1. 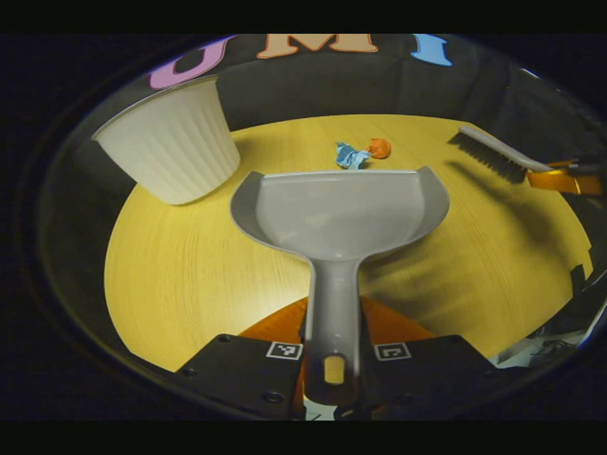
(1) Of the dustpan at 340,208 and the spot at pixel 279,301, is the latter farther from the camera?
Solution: No.
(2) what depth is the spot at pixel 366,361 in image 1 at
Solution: 6.0 centimetres.
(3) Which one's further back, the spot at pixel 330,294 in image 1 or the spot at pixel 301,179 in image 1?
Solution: The spot at pixel 301,179 in image 1.
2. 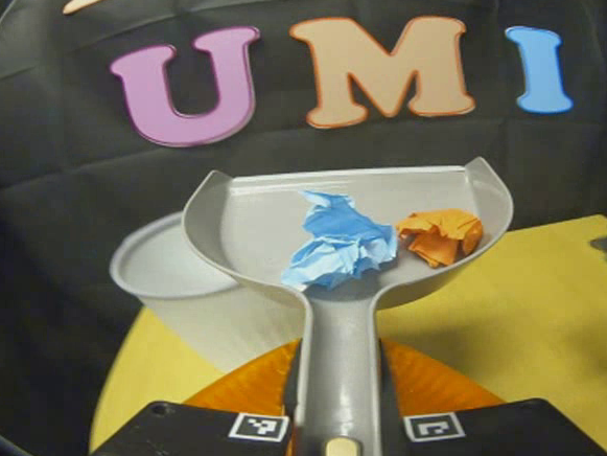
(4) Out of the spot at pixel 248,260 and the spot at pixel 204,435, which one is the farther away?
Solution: The spot at pixel 248,260.
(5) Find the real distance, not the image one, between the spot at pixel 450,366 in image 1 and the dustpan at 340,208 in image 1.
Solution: 18.9 centimetres.
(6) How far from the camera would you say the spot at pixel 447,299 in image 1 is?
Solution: 14.1 centimetres.
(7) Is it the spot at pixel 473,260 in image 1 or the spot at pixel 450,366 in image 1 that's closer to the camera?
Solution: The spot at pixel 450,366 in image 1.
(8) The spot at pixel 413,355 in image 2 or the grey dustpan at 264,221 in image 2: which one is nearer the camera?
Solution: The spot at pixel 413,355 in image 2.
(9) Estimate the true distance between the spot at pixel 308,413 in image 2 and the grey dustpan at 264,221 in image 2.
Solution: 16.3 centimetres.
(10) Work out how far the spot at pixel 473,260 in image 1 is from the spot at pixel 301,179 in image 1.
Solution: 22.6 centimetres.
